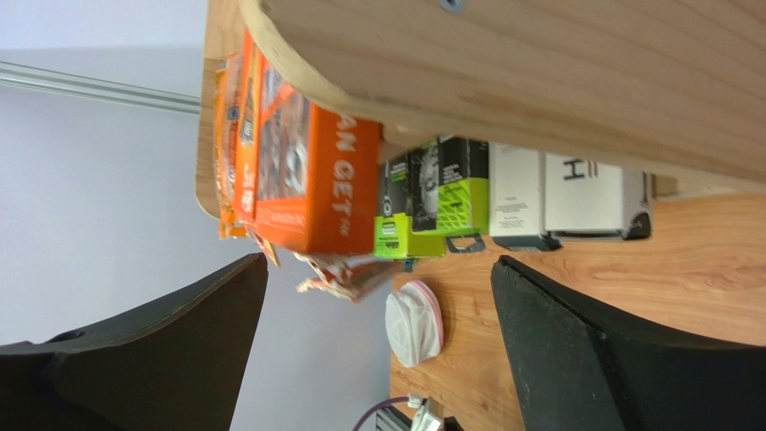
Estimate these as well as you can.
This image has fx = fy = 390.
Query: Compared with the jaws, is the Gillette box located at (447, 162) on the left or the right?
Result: right
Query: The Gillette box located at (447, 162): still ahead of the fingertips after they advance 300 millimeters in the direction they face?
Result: no
